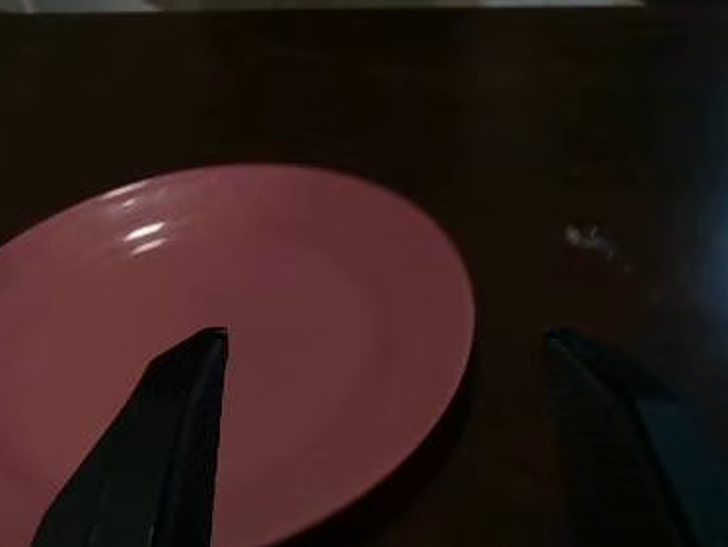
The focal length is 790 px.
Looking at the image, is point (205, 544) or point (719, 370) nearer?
point (205, 544)

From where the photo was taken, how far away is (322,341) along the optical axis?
275mm

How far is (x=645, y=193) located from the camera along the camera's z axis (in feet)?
1.14

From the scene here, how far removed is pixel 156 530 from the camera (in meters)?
0.07

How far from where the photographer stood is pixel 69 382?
275mm

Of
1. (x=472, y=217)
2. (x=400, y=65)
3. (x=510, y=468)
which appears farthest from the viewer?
(x=400, y=65)

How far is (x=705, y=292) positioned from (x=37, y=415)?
23.9cm

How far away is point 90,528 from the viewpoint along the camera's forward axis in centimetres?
6.7

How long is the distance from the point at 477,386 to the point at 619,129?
0.19 m

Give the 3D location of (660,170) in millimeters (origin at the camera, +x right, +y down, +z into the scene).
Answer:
(132, -46, 363)

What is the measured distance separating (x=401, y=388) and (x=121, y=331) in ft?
0.38

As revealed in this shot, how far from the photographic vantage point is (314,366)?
0.872 feet

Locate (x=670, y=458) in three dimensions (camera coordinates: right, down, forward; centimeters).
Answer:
(2.9, 1.7, 7.8)

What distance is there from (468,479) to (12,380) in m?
0.16

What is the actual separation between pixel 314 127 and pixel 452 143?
3.18 inches

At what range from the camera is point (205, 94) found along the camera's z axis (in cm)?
49.1

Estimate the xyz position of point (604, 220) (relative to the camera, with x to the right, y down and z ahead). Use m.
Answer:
(0.099, -0.022, 0.335)

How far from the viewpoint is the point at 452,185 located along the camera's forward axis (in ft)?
1.21

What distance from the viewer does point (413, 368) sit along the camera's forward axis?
251 mm

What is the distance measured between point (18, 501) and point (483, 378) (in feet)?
0.49

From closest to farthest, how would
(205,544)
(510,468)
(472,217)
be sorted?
(205,544) < (510,468) < (472,217)

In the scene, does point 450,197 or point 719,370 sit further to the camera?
point 450,197
